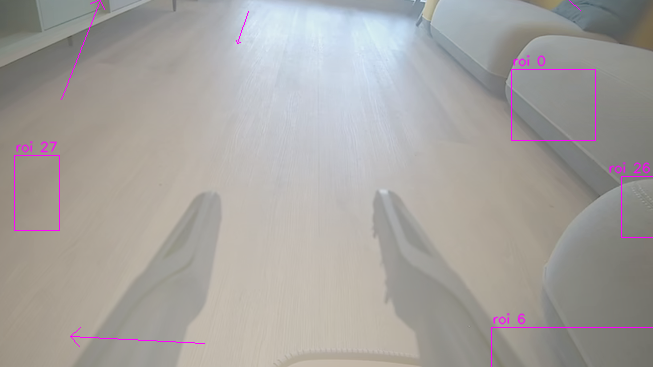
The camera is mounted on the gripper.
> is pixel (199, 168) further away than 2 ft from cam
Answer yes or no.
yes
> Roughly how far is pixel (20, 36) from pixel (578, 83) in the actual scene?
5.7 ft
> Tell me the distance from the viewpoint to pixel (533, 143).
4.8 ft
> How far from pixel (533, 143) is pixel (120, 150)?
4.5 ft
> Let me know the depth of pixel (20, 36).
3.6 ft
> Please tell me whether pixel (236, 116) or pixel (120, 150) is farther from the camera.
pixel (236, 116)
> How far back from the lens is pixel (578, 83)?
4.1 ft
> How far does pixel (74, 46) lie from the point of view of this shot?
5.3 ft
